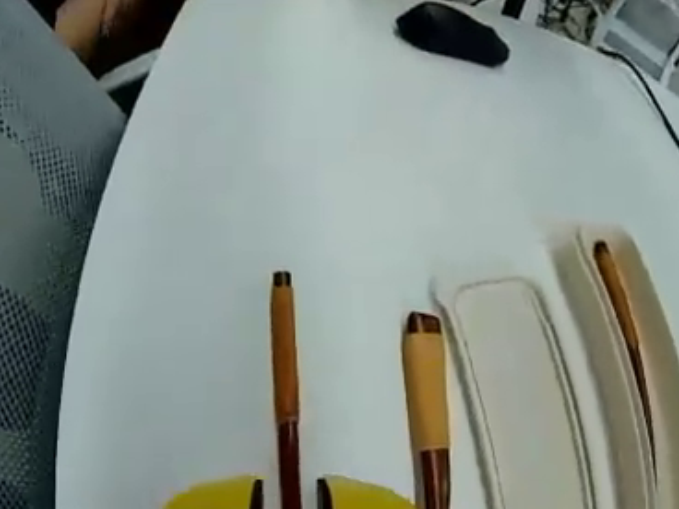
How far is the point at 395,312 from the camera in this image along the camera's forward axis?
0.530ft

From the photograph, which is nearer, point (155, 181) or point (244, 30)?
point (155, 181)

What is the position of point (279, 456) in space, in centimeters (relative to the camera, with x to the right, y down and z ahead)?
(-2.0, 7.1, 12.3)

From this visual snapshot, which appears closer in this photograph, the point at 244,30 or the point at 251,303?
the point at 251,303

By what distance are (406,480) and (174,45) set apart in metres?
0.332

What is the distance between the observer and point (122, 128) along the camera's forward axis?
0.217 meters

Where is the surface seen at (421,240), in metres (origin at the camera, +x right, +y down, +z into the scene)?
(0.039, -0.007, 0.184)

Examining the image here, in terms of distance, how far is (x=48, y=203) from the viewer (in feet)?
0.538

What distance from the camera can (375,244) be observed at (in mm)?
178

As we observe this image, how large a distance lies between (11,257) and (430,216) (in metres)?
0.209

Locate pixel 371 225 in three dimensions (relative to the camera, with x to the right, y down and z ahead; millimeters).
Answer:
(15, -14, 184)

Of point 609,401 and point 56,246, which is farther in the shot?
point 56,246

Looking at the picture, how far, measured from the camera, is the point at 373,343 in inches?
6.01

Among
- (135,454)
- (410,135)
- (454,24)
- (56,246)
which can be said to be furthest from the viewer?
(454,24)

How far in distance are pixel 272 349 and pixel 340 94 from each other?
0.172 m

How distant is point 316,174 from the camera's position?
0.198 m

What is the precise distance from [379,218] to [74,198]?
166mm

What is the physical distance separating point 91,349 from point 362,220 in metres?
0.135

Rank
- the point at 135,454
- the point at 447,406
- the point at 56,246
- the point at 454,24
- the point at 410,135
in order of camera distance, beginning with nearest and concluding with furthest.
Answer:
the point at 135,454
the point at 447,406
the point at 56,246
the point at 410,135
the point at 454,24

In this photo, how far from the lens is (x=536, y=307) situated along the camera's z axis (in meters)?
0.172

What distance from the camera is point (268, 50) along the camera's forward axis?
0.266m

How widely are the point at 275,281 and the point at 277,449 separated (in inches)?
2.66

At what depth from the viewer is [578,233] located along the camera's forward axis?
7.75 inches
